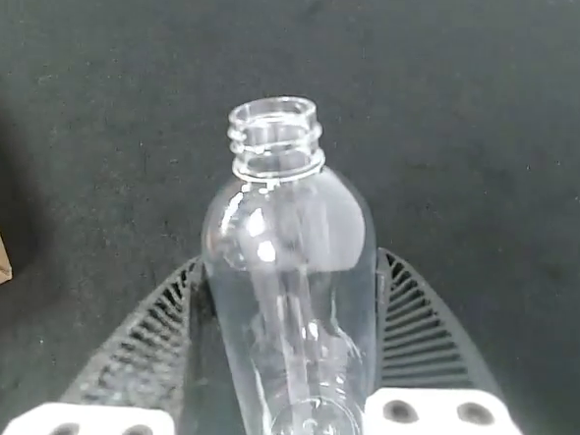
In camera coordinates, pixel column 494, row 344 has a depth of 225 mm.
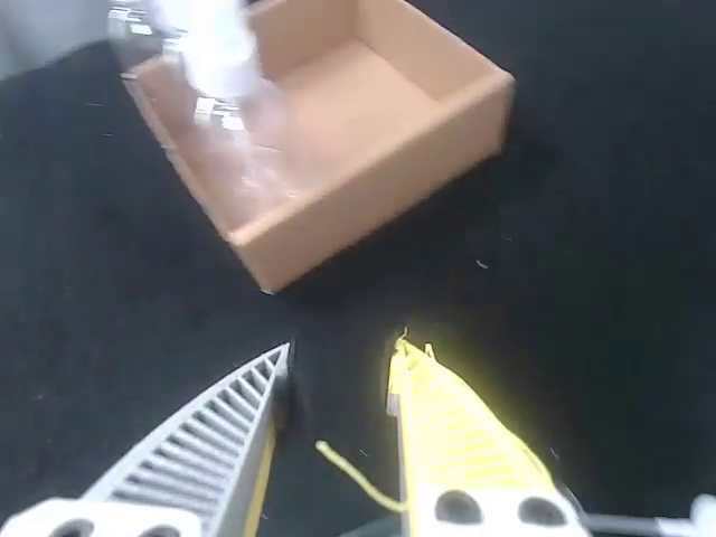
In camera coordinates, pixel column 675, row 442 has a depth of 201 mm.
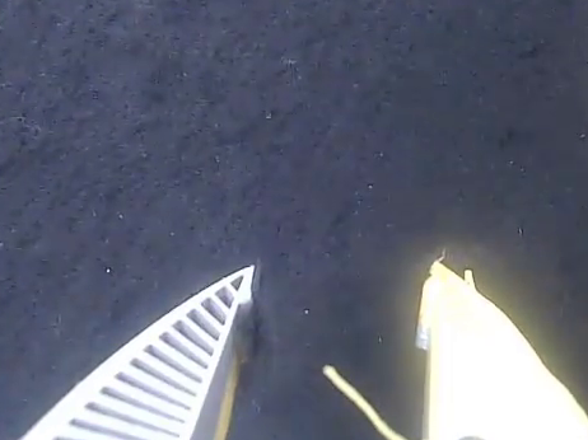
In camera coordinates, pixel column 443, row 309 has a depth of 116 mm.
